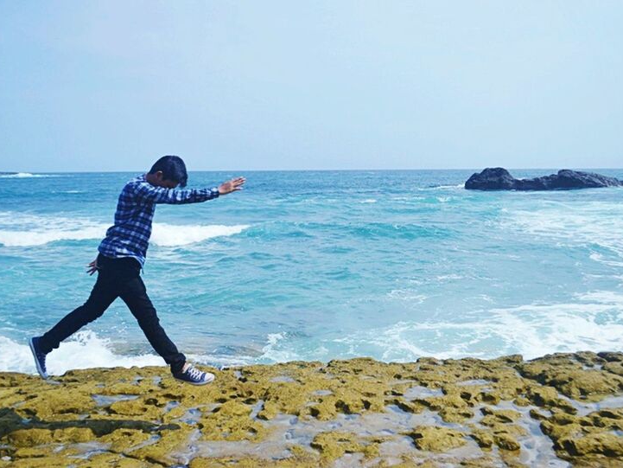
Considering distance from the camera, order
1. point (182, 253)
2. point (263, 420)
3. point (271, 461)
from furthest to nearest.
point (182, 253) → point (263, 420) → point (271, 461)

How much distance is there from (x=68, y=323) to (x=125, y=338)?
4.84m

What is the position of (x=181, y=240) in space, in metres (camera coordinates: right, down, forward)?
(-5.43, 0.29, 21.95)

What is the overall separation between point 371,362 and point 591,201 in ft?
123

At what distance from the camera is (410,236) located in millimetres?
21859

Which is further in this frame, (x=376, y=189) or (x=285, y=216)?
(x=376, y=189)

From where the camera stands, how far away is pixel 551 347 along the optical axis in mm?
7873

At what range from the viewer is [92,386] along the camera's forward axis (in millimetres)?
5207

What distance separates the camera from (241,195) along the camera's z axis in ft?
169

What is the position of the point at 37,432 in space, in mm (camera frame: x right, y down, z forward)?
(-2097, 1522, 4028)

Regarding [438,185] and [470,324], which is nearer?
[470,324]

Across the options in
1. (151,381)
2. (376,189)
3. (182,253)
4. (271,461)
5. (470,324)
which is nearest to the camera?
(271,461)

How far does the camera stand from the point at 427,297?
11.5 m

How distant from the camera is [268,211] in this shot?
33.9 meters

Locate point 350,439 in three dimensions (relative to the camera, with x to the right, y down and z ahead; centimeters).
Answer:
(30, 158, 400)

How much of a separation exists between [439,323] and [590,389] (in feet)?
14.3

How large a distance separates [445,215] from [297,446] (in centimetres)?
2699

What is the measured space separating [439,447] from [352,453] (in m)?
0.67

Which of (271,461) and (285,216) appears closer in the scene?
(271,461)

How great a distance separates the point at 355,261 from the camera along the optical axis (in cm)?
1621

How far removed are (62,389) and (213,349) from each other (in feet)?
11.6

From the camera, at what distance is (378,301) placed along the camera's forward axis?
11.3 metres

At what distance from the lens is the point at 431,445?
12.9 ft
